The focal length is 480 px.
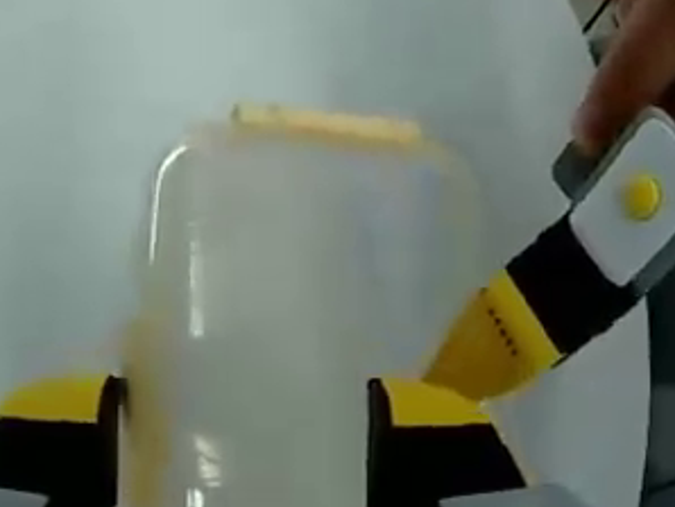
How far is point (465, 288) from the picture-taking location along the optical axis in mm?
245

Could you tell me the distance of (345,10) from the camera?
23.3cm

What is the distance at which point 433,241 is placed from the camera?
239mm

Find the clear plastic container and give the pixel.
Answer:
[288, 281]

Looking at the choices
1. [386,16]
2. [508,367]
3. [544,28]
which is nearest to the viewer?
[508,367]

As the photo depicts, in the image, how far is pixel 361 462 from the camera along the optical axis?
0.705 ft

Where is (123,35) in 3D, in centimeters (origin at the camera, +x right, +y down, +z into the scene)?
(-9.6, -9.8, 18.5)

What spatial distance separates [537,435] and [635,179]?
0.23m

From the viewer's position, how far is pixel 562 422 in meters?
0.27

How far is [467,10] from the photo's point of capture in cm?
27.0

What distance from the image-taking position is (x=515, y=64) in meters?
0.28

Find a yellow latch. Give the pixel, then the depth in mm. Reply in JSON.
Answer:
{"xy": [325, 130], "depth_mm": 220}

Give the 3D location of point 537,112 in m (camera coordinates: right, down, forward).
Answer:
(0.134, -0.084, 0.283)

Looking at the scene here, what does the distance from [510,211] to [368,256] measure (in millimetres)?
97

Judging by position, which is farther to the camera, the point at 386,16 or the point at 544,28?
the point at 544,28

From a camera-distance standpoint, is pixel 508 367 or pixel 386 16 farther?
pixel 386 16

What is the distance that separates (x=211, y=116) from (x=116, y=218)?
0.06 m

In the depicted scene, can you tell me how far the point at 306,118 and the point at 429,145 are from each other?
6.9cm

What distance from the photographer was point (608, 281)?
0.305 ft
